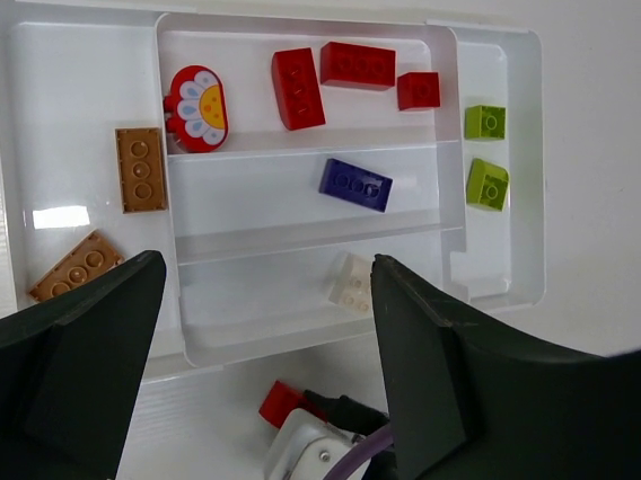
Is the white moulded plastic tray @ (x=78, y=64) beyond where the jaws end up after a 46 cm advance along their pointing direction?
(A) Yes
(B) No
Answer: B
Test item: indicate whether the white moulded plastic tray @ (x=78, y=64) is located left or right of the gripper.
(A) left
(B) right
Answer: A
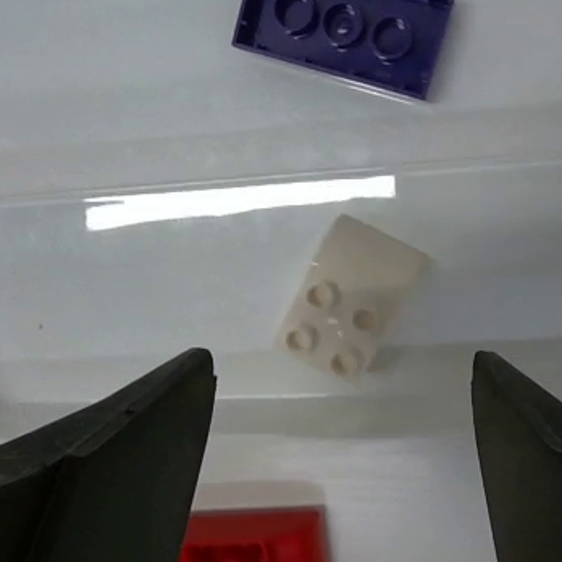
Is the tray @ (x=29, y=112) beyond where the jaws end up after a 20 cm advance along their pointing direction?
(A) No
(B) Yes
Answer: A
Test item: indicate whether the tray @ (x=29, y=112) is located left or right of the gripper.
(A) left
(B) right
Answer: A
